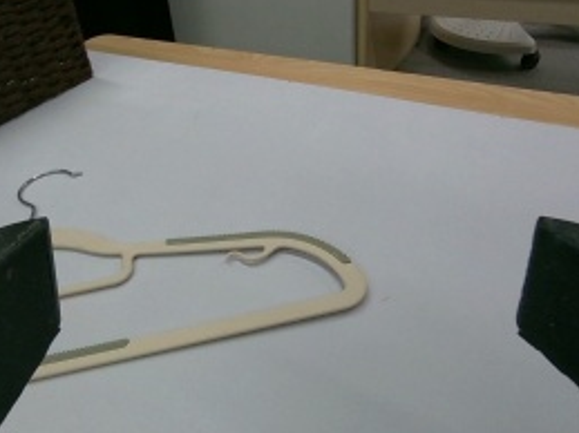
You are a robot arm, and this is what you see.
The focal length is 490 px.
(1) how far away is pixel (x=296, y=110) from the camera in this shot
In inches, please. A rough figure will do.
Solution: 17 inches.
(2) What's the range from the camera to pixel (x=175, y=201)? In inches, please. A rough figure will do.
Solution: 14 inches.
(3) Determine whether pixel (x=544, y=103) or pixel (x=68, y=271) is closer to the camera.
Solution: Pixel (x=68, y=271).
